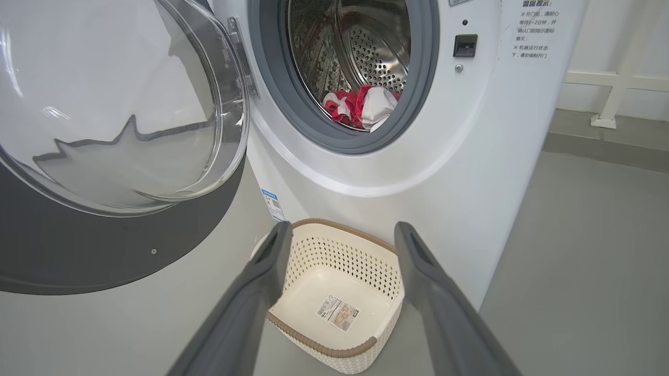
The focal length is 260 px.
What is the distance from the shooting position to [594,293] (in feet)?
1.627

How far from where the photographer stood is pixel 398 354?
459mm

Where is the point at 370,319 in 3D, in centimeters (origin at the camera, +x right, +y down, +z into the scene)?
(7.4, 27.6, 52.0)

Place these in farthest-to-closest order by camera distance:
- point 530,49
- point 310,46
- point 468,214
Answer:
1. point 310,46
2. point 468,214
3. point 530,49

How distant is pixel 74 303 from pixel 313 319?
2.280ft

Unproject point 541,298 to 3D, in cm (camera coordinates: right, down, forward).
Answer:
(42.9, 22.8, 50.7)

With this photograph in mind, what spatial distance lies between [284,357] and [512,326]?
1.471 ft

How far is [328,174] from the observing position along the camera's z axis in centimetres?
54.2

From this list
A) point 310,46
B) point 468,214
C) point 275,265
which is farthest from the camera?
point 310,46

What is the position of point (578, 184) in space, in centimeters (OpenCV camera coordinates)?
(76.0, -1.3, 78.2)

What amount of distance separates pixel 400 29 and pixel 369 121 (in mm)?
321

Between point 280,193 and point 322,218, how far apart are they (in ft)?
0.477

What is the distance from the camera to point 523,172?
295mm

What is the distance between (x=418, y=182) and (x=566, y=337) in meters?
0.417

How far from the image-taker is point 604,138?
2.790 ft

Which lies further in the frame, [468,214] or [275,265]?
[468,214]

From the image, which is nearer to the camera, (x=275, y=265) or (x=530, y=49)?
(x=275, y=265)

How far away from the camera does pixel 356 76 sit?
81.8 cm

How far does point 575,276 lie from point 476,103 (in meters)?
0.523

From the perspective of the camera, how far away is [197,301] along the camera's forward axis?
2.053 ft

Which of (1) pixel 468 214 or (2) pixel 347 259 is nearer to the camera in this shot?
(1) pixel 468 214

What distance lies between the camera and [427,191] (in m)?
0.390

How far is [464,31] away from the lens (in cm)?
28.1
